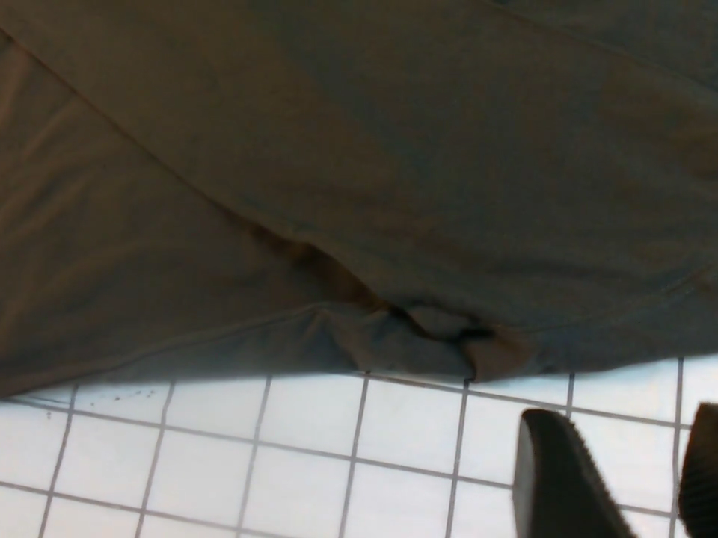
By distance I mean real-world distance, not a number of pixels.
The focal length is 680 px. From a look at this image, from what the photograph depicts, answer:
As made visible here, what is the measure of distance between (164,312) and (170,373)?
0.031 m

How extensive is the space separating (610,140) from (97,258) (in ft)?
0.901

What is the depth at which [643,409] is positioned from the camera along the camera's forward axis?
312 millimetres

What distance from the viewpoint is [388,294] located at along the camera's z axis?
1.073ft

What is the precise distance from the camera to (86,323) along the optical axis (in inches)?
14.02

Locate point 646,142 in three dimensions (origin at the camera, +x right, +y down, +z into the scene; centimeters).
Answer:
(14.6, -6.4, 34.3)

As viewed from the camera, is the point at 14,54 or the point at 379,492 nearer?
the point at 379,492

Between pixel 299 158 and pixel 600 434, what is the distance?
205 millimetres

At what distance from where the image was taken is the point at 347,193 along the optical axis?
0.353m

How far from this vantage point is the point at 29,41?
0.409 metres

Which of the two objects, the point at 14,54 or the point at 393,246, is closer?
the point at 393,246

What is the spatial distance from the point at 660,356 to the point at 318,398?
0.163 m

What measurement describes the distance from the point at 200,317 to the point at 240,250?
4.0cm

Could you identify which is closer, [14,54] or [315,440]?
[315,440]

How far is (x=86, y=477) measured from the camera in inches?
13.33

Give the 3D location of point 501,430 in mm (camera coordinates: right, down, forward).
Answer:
(67, 77, 318)

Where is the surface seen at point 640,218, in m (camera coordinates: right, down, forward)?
(0.139, -0.025, 0.333)

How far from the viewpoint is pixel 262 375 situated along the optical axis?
0.341 m

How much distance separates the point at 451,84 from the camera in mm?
366

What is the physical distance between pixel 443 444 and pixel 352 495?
0.161 feet

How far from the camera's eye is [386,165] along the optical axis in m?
0.355
